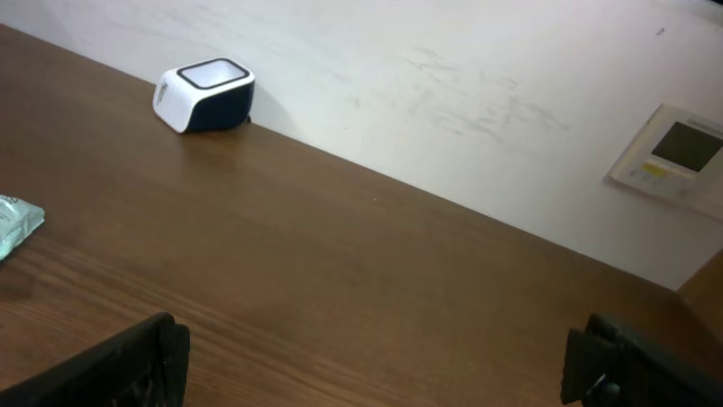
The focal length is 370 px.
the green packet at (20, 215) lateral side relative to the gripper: left
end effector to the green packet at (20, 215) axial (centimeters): 16.5
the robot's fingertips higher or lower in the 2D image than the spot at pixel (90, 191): lower
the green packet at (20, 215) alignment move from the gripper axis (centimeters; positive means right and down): -24.9, 4.8
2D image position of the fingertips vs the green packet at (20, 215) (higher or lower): lower
